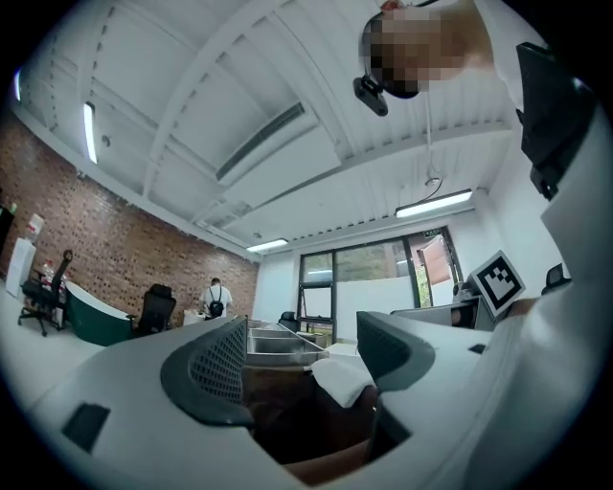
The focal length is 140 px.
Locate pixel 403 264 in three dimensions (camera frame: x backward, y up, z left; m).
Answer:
(-2.782, -0.483, -2.179)

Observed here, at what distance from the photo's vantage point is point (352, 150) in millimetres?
1561

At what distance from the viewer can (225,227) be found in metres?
3.105

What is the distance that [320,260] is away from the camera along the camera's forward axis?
384.1 centimetres

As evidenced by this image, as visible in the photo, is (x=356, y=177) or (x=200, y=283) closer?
(x=356, y=177)

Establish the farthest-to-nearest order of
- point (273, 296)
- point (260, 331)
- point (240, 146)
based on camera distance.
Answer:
point (273, 296)
point (240, 146)
point (260, 331)

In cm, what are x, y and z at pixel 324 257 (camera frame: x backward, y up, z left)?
(-381.1, -40.9, -52.9)

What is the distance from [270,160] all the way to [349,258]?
2840 millimetres

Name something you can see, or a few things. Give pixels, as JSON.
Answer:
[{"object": "cloth", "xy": [340, 374]}]

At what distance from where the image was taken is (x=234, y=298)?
3592mm

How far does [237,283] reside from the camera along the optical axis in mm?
3776

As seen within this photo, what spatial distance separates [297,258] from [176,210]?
10.824 ft

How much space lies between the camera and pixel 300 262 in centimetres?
401.0

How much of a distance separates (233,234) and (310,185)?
276.8cm

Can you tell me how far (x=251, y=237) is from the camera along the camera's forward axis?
154.39 inches

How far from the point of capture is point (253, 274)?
14.195 feet

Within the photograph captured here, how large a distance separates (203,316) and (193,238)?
1.808 m

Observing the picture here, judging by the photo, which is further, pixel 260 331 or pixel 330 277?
pixel 330 277
